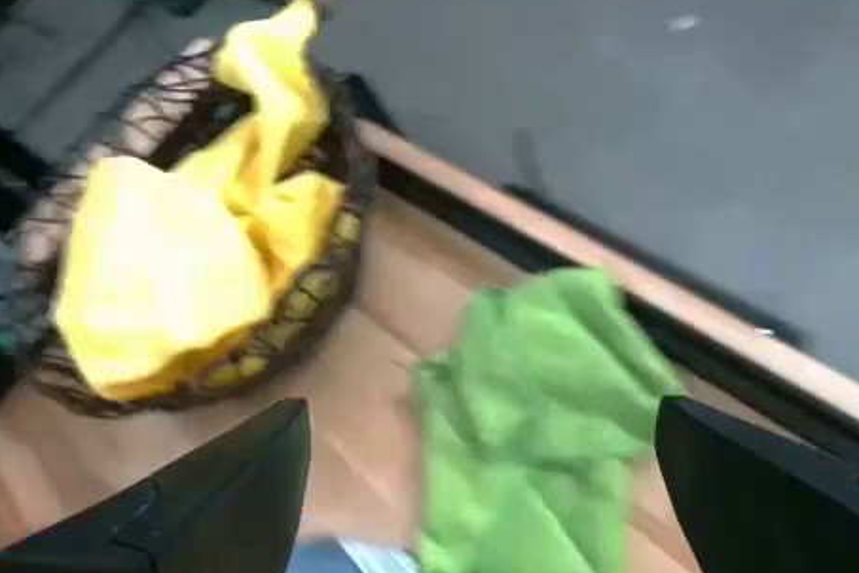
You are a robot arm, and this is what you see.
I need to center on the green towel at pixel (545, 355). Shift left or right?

right

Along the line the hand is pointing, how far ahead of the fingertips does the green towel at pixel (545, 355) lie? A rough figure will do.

approximately 10 in

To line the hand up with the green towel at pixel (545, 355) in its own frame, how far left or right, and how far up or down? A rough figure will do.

2 in right, then 4 in down

